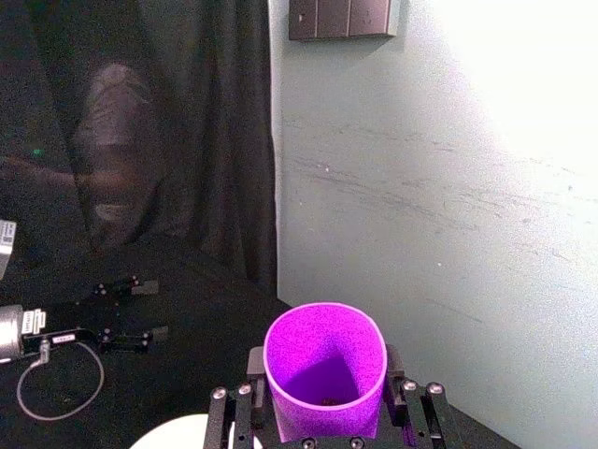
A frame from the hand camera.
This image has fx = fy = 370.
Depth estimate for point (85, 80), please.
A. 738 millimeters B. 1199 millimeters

A

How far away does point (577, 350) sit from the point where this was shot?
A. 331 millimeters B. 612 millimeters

B

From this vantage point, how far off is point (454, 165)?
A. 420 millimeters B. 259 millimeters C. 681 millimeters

C

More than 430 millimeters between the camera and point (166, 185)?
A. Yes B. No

A

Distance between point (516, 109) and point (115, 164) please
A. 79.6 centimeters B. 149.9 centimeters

A

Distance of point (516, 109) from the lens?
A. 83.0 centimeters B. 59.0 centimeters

B

